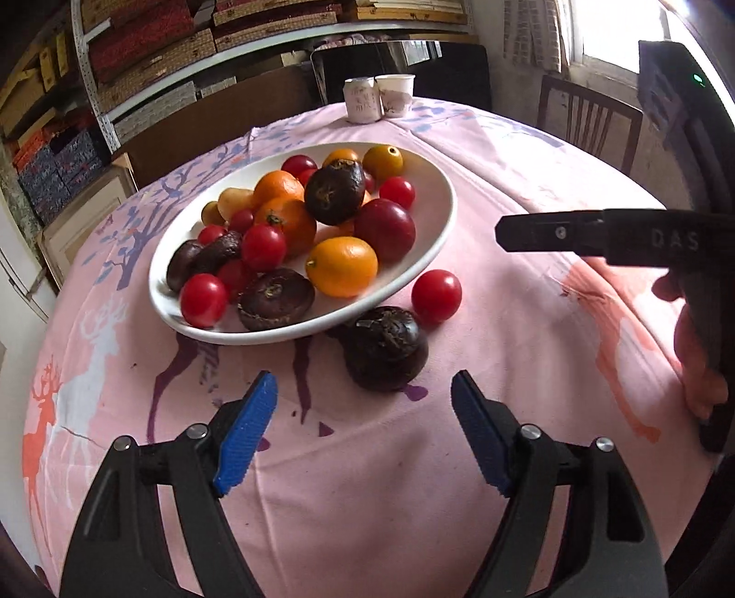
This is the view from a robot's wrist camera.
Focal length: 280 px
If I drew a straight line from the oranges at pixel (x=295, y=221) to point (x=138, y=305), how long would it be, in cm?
18.9
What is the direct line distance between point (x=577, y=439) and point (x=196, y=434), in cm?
16.1
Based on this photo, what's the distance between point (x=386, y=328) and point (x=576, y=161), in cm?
38.5
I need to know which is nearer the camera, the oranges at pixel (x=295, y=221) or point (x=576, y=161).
oranges at pixel (x=295, y=221)
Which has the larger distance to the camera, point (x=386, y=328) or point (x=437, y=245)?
point (x=437, y=245)
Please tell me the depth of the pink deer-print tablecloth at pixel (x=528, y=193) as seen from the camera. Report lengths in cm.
23.4
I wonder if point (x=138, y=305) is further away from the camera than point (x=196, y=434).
yes
